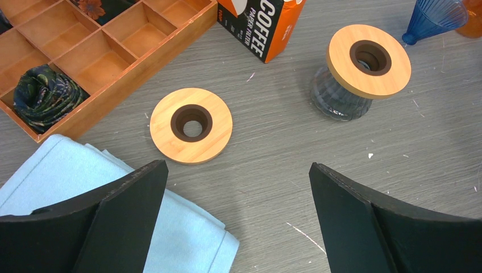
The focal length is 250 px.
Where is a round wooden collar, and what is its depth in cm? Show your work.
Position in the image: (191, 104)
Opposite edges: (150, 125), (232, 125)
Apparent size = 232 - 150 = 82 px
True size ≈ 11.8 cm
Distance = focal length · true size / apparent size = 250 · 11.8 / 82 = 36.0 cm
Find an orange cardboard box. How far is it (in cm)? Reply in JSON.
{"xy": [258, 20], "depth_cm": 38.0}
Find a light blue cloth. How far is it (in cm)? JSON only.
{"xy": [67, 169], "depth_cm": 28.9}
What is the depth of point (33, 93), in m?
0.303
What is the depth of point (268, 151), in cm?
38.8
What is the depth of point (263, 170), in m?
0.377
